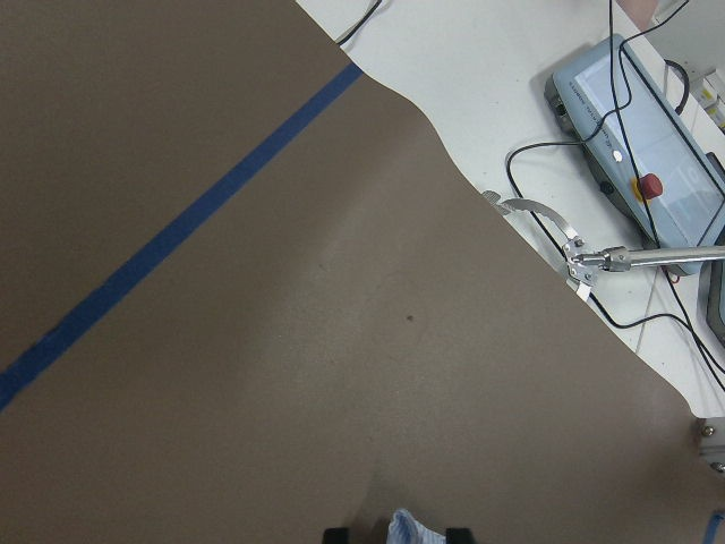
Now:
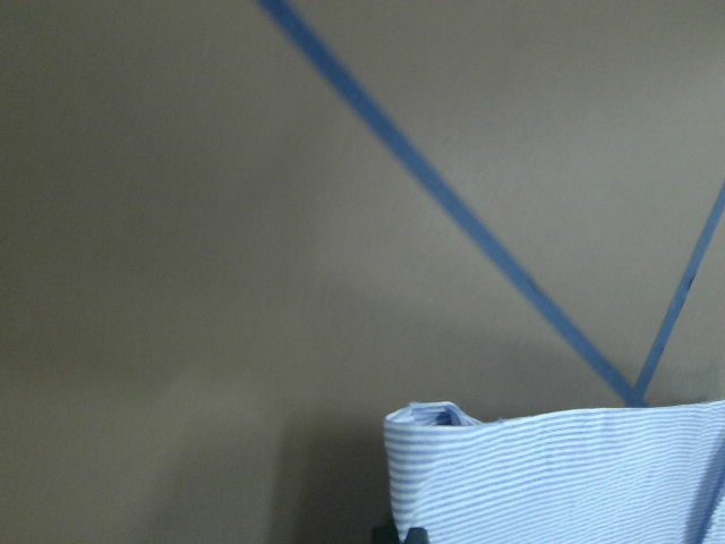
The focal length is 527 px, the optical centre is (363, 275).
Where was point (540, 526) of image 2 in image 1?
out of view
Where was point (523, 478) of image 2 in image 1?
out of view
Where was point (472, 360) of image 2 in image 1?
out of view
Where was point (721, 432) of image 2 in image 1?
out of view
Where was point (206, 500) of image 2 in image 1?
out of view
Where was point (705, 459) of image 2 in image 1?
out of view
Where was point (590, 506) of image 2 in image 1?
out of view
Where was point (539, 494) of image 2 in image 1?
out of view
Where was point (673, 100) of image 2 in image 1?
out of view
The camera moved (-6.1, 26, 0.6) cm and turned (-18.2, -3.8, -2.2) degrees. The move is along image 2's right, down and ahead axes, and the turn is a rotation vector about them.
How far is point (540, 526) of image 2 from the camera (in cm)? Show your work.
Same point in image 1: out of view, so can't triangulate
Estimated depth ≈ 22.6 cm
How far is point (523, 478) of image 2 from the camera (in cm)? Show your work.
Same point in image 1: out of view, so can't triangulate
Estimated depth ≈ 21.7 cm
